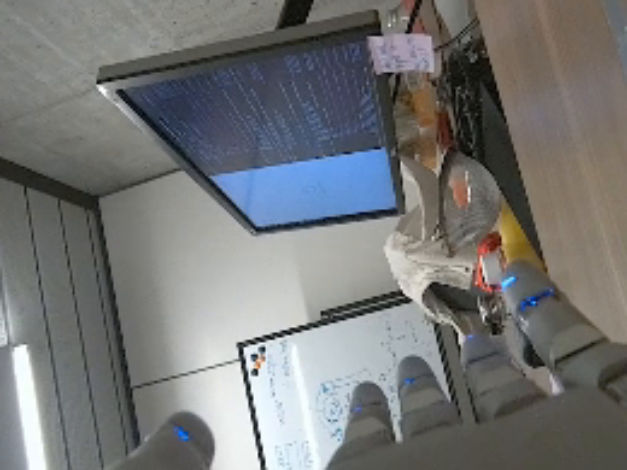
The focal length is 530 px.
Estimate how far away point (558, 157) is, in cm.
39.0
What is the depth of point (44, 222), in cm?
222.6
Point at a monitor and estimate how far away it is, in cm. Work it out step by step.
Position in the image: (261, 109)
Opposite edges: (162, 144), (388, 112)
Size in the image = sqrt((388 - 162)**2 + (144 - 112)**2) = 228 px
Real size ~ 36.1 cm
Depth = focal length * real size / size in the image = 530 * 36.1 / 228 = 83.9 cm
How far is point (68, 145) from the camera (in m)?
2.122
